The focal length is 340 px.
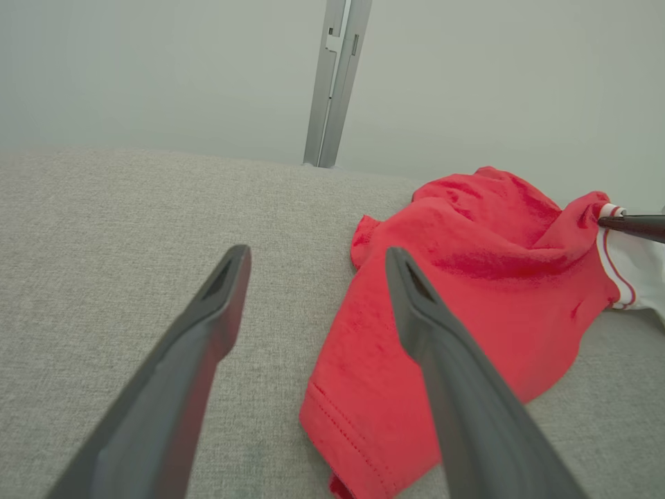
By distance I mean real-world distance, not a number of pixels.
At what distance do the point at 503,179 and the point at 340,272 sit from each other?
267mm

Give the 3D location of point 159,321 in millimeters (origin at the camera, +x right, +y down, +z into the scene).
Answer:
(-104, 44, 196)

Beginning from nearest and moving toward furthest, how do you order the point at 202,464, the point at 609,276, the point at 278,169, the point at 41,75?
the point at 202,464 → the point at 609,276 → the point at 278,169 → the point at 41,75

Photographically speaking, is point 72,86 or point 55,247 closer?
point 55,247

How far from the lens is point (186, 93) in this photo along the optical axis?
0.620 meters

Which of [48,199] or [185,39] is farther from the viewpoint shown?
[185,39]

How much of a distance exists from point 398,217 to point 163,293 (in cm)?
17.4

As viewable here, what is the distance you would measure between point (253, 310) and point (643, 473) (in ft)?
0.795

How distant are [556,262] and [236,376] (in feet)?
0.852

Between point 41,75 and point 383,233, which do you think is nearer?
point 383,233

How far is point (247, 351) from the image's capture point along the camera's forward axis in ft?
0.636

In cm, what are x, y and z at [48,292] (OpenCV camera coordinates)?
(-17.8, 2.7, 19.5)

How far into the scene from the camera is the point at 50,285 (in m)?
0.199

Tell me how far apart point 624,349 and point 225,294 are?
31.1 cm

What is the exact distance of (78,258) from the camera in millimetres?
221

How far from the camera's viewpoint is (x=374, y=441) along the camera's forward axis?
162mm

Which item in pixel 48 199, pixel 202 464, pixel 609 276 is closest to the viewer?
pixel 202 464

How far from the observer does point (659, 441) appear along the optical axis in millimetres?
211

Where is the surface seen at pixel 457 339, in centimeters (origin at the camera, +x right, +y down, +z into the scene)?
(2.7, 2.0, 7.6)

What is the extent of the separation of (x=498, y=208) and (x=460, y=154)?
45.8cm

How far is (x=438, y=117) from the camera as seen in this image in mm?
716

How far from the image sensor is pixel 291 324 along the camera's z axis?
214 mm

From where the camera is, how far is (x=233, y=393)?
0.574 feet
